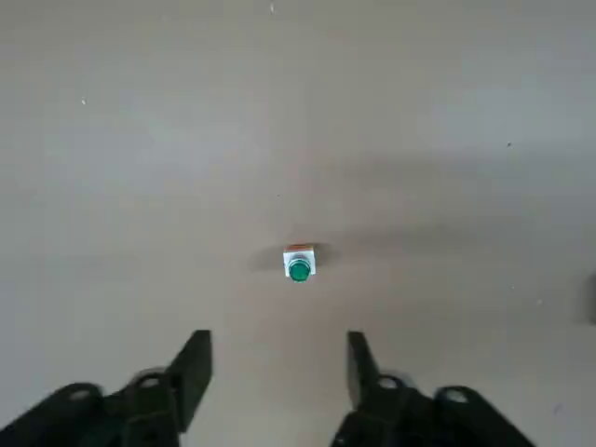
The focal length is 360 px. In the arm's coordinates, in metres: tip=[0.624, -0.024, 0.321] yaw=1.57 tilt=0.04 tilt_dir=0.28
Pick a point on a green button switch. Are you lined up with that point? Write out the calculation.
Green button switch: at (299, 265)
Spot straight below the gripper: (294, 227)
Offset right in the image ≈ 0.006 m
Offset up in the image ≈ -0.032 m
Image right, in the arm's axes = (cos(yaw), sin(yaw)) = (cos(1.57), sin(1.57)) = (0.001, 1.000)
Image up, in the arm's axes = (-sin(yaw), cos(yaw)) = (-1.000, 0.001)
Move = offset right × image right + offset up × image up = 0.006 × (0.001, 1.000) + (-0.032) × (-1.000, 0.001) = (0.032, 0.006) m
Goal = tip + move = (0.624, -0.024) + (0.032, 0.006) = (0.656, -0.018) m
Distance to move = √(0.032² + 0.006²) = 0.033 m
Lined up (within 0.02 m)? 0.033 ≥ 0.02, so no
